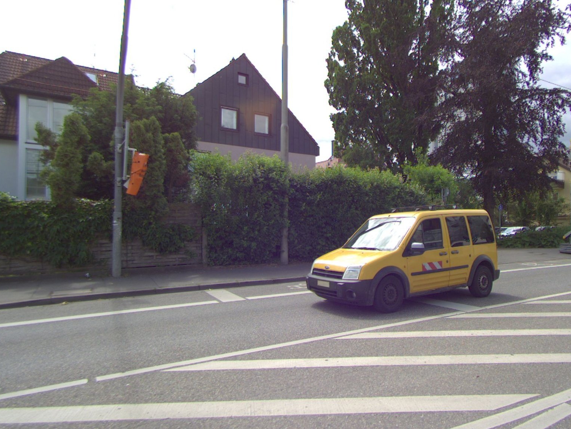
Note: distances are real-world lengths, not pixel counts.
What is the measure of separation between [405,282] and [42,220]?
8973 millimetres

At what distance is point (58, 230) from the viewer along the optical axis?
9688 mm

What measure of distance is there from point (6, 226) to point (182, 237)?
14.1 feet

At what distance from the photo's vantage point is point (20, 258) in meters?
9.54

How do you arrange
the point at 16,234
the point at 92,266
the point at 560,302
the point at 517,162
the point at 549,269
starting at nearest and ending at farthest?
1. the point at 560,302
2. the point at 16,234
3. the point at 92,266
4. the point at 549,269
5. the point at 517,162

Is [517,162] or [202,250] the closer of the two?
[202,250]

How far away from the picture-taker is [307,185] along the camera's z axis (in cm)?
1282

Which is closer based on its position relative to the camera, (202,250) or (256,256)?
(202,250)

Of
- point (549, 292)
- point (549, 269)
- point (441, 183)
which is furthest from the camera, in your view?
point (441, 183)

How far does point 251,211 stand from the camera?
11.8 m

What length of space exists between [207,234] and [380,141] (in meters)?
26.9

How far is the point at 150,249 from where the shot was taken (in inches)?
431

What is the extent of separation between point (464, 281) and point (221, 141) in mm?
17596

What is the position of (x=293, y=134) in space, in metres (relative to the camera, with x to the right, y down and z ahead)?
(0.58, -5.22, 24.95)

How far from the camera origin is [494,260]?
8.00m

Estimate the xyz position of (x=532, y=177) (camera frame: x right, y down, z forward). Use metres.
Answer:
(17.07, -2.48, 24.84)

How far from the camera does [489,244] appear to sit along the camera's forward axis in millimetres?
7760

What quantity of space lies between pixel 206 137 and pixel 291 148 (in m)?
5.86

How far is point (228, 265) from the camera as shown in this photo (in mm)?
11534

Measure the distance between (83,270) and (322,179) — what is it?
779cm

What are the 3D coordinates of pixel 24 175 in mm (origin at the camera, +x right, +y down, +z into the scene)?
(-12267, -1767, 17578)

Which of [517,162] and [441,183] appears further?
[517,162]

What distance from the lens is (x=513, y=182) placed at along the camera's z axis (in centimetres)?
2312
